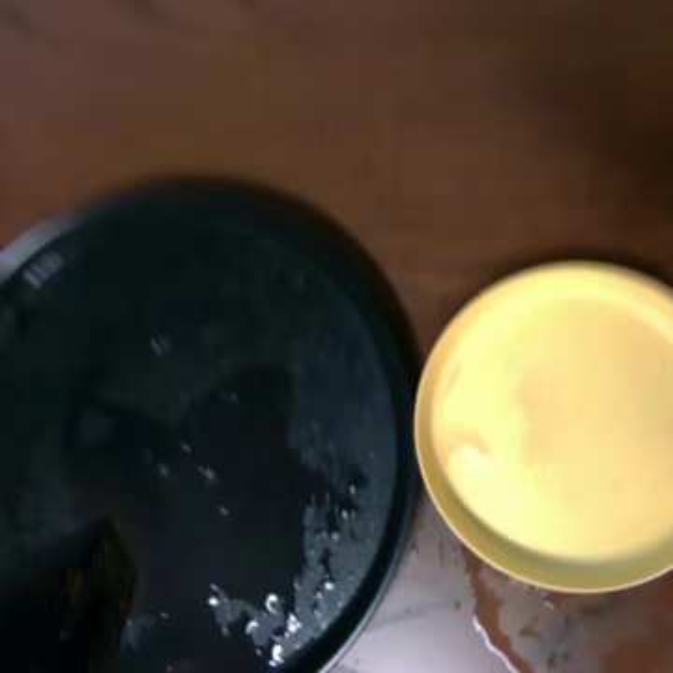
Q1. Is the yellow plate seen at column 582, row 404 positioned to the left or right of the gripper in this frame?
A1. From what I can see, right.

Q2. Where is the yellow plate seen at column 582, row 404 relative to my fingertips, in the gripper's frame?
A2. Go 102 mm right, 123 mm down and 251 mm forward.

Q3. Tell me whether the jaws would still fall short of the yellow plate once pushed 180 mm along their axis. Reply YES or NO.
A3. YES

